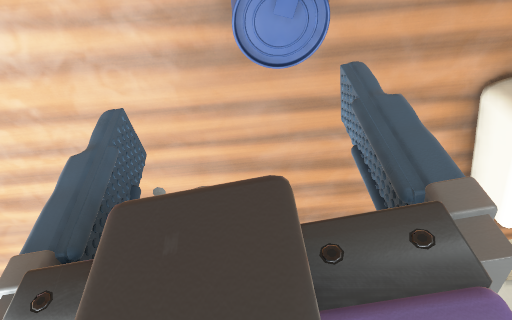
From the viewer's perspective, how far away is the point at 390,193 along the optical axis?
106 millimetres

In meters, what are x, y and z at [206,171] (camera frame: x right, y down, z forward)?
(-0.064, 0.015, 0.442)

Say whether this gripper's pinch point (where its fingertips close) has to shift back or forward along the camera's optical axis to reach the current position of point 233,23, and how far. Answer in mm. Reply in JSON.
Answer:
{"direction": "forward", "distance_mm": 69}

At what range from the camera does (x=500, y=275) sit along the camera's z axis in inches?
3.00

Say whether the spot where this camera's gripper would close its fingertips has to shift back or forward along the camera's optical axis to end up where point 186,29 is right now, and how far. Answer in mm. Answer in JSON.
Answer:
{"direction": "forward", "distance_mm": 163}

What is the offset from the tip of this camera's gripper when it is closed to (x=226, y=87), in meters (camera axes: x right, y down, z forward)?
(-0.022, -0.055, 0.207)

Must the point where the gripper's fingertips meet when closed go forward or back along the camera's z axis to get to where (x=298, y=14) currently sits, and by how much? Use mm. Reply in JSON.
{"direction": "forward", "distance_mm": 73}

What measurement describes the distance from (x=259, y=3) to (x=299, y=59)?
4.9 cm

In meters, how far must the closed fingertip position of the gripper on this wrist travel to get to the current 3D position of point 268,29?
0.104

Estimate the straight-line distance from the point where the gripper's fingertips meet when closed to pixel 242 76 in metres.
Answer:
0.210

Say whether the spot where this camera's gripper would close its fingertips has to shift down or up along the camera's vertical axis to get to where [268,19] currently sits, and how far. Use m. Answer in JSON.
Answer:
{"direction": "up", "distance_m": 0.072}

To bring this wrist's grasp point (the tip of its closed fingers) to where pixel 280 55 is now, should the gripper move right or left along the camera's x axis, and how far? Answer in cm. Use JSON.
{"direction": "right", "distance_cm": 2.7}

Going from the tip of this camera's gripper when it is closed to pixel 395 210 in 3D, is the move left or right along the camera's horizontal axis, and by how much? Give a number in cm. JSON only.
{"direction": "right", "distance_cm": 3.9}

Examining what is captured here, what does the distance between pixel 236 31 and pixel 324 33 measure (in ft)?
0.197

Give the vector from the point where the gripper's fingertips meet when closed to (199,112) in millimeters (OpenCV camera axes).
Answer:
(-54, -31, 225)

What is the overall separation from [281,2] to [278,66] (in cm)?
4.4

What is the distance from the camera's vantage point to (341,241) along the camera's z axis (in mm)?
70

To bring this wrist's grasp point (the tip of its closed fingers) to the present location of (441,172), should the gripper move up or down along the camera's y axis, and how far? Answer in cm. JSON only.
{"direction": "down", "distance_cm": 2.5}

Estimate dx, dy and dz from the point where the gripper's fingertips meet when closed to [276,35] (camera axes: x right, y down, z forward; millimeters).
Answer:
(23, -64, 81)

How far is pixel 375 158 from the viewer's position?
0.382 ft
